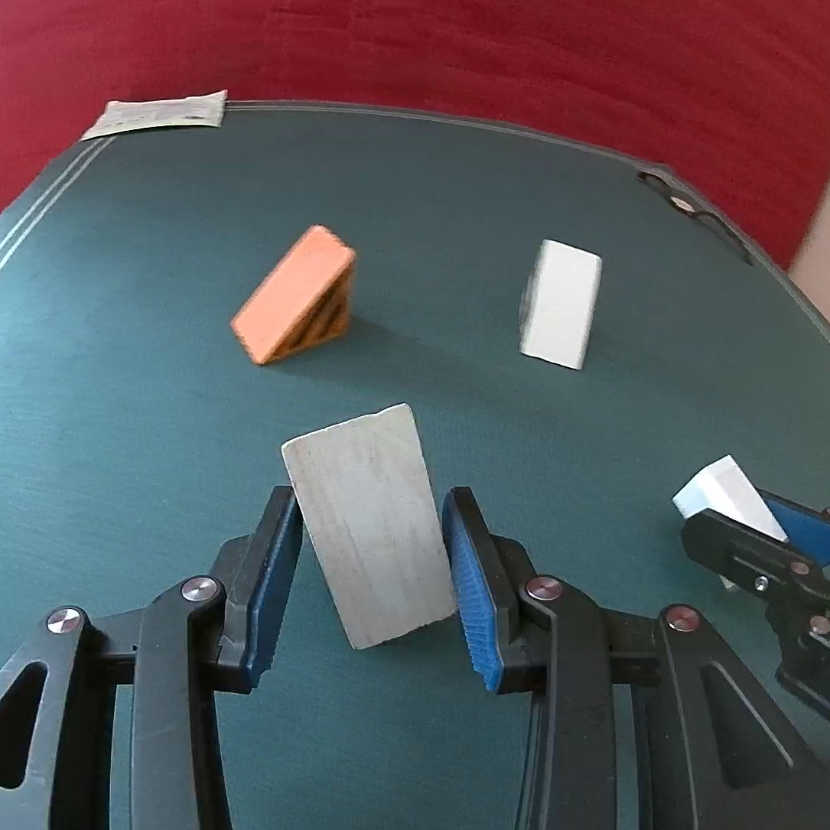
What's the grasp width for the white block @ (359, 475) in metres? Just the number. 0.028
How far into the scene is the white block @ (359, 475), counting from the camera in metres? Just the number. 0.096
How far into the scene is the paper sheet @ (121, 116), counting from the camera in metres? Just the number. 0.390
